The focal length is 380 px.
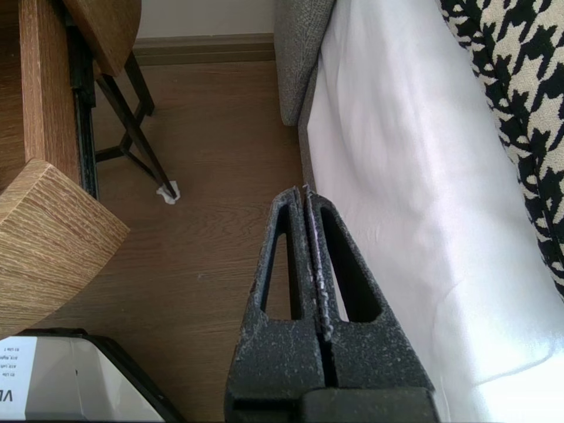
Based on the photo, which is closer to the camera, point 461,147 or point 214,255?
point 461,147

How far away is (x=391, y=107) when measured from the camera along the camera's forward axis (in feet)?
0.714

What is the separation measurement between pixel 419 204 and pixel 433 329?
62 millimetres

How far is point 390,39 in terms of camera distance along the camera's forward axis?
22.4 centimetres

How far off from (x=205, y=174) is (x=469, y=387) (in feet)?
2.264

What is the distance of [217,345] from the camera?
0.702 m

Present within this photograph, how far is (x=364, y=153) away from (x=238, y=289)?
525mm

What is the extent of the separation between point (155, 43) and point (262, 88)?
10.77 inches

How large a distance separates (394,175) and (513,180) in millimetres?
59

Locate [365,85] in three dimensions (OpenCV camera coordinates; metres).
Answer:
(0.056, -0.085, 0.258)

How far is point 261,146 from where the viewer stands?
32.03 inches

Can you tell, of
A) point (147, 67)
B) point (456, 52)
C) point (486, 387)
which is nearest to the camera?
point (486, 387)

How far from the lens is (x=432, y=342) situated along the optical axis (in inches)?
7.28

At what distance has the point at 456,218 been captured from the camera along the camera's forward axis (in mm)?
179

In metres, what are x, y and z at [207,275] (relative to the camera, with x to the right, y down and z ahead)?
(-0.148, 0.125, 0.735)

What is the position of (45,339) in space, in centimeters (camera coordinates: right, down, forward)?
(-29.8, 16.1, 45.7)

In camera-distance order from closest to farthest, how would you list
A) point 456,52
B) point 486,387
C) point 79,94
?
point 486,387
point 456,52
point 79,94

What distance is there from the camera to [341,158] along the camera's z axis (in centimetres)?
33.6

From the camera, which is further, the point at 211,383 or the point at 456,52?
the point at 211,383

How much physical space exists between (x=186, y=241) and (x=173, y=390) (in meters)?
0.277

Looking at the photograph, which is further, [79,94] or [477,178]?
[79,94]

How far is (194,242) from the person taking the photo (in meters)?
0.751

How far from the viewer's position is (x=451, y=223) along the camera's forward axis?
0.179 m
